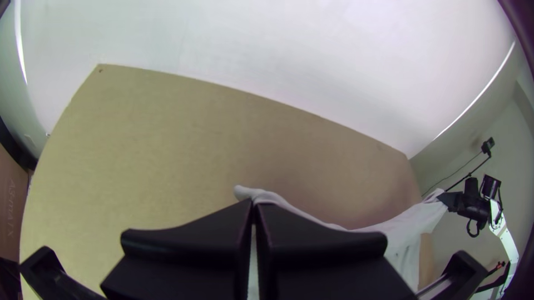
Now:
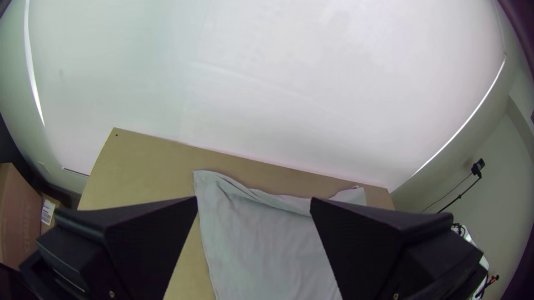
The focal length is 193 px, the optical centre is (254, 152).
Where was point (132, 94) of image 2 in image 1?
[123, 19]
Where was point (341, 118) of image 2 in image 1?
[369, 56]
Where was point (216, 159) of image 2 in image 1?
[223, 95]
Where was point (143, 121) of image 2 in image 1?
[133, 52]
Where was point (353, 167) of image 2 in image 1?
[375, 123]
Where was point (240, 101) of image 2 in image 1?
[256, 20]
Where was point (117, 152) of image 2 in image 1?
[97, 89]
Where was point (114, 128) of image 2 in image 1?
[99, 64]
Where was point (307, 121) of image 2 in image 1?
[333, 55]
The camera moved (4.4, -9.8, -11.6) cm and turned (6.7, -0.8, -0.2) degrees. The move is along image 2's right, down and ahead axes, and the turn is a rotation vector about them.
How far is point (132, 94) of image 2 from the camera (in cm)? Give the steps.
In image 1: (123, 19)
Lens distortion: too large to triangulate
Depth ≈ 40.3 cm
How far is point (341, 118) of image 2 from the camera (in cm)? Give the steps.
In image 1: (369, 56)
Lens distortion: too large to triangulate
Depth ≈ 52.3 cm
